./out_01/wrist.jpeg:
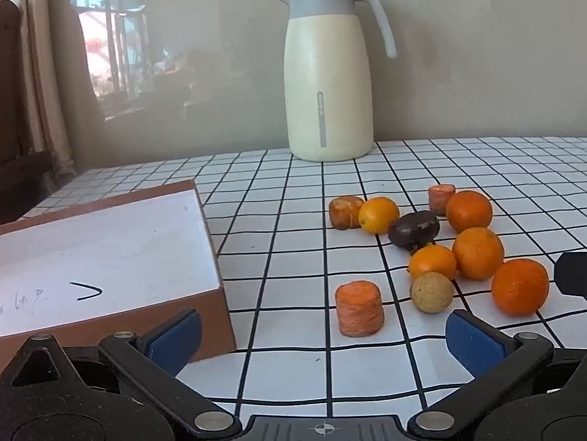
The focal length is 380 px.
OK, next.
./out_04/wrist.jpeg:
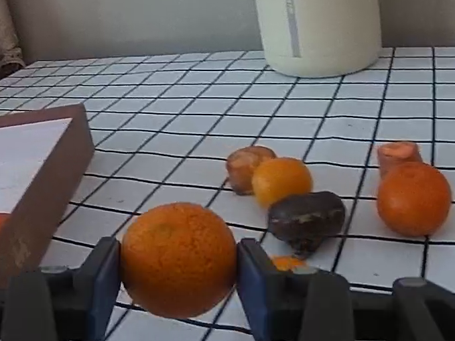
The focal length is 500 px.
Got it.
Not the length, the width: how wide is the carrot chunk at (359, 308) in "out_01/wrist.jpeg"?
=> Approx. 1.1 in
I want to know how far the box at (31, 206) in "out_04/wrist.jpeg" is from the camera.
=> Approx. 11.5 in
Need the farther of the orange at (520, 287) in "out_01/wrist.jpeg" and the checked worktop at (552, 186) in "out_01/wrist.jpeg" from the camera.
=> The checked worktop
